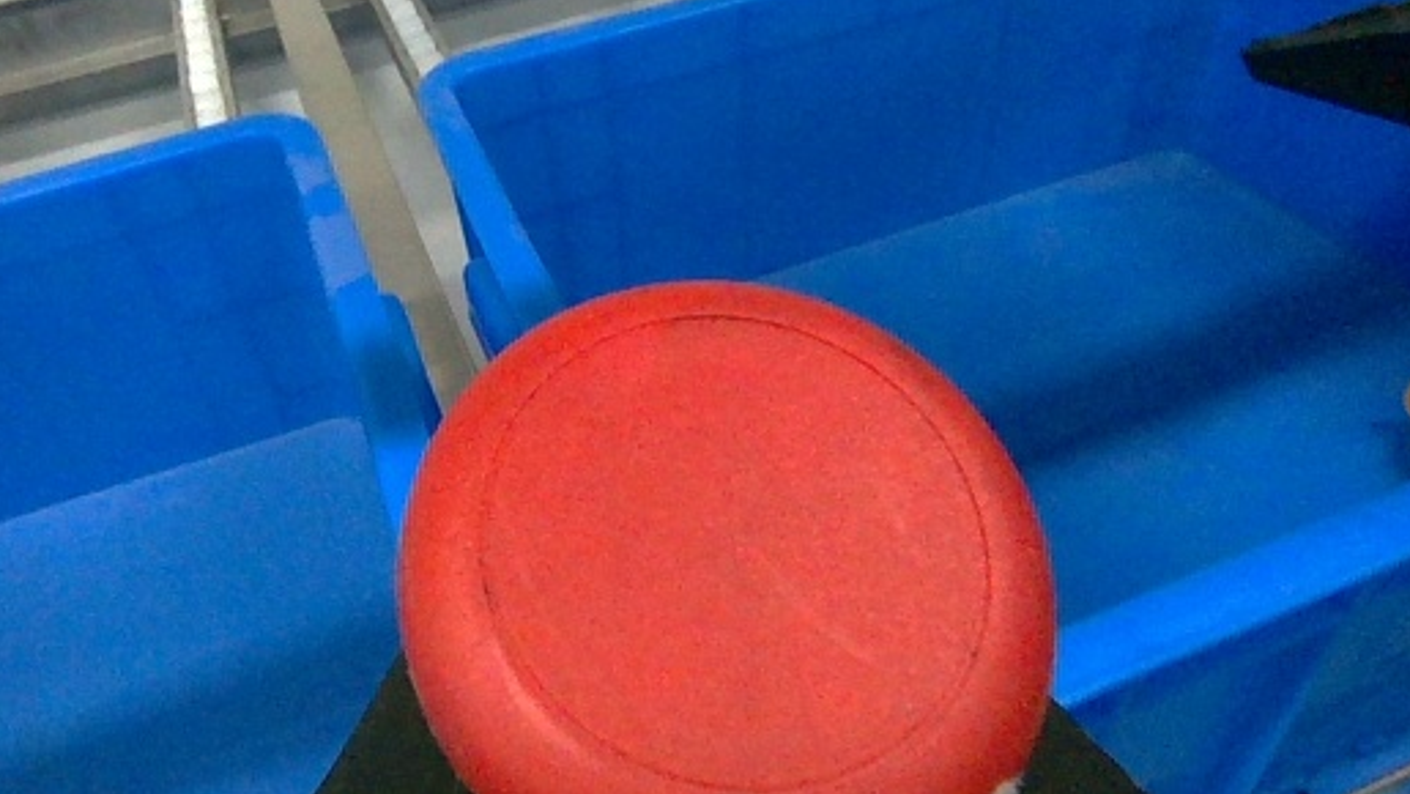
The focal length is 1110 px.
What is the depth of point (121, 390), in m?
0.47
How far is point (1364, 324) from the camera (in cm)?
49.5
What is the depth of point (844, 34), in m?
0.49
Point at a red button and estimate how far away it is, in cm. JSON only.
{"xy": [729, 606], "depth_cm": 6.1}
